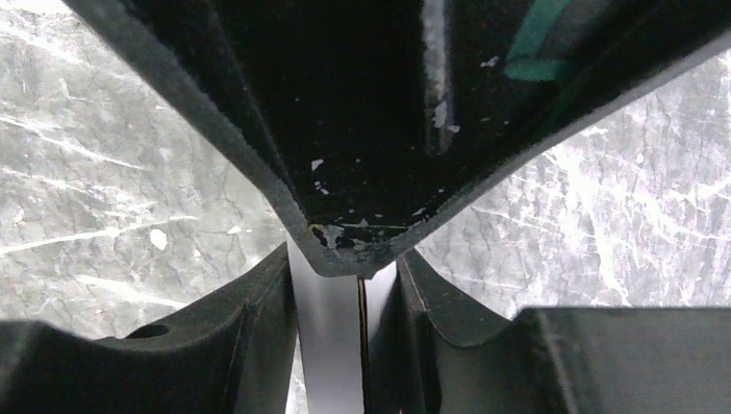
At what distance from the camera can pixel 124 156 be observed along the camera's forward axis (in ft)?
0.534

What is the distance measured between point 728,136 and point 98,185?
0.987 feet

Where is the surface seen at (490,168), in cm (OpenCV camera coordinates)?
(1.7, -0.5, 6.1)

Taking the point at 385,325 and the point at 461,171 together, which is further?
the point at 385,325

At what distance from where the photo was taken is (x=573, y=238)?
0.757ft

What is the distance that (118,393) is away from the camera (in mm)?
44

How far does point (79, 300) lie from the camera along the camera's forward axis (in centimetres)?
17.5

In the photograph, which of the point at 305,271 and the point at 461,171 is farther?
the point at 305,271

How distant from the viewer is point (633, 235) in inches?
9.50

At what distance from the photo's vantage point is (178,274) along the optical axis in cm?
18.2

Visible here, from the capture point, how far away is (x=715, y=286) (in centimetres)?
27.3

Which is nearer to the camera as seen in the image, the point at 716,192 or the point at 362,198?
the point at 362,198

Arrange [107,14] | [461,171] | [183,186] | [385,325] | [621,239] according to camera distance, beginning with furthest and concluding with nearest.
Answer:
1. [621,239]
2. [183,186]
3. [385,325]
4. [461,171]
5. [107,14]

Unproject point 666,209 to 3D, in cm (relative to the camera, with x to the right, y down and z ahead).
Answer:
(16.2, 0.1, 24.2)

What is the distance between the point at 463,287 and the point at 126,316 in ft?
0.492

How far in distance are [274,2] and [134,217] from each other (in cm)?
15.3

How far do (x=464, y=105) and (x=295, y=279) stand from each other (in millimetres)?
71

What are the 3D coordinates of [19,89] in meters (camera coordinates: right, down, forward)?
(-0.115, -0.039, 0.147)

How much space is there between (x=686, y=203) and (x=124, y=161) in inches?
10.85

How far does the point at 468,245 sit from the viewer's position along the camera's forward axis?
0.706 feet

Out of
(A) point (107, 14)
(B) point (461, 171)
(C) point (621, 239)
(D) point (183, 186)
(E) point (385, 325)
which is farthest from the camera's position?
(C) point (621, 239)

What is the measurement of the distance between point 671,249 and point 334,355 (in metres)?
0.228

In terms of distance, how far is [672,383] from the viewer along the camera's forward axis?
0.103ft
